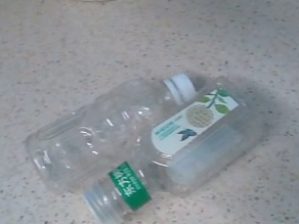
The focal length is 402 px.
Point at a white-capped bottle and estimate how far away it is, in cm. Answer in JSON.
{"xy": [88, 138], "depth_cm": 34.4}
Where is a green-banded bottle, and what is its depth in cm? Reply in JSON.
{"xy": [212, 147], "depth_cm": 33.0}
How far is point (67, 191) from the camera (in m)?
0.363
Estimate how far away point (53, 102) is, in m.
0.462
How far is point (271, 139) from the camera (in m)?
0.372
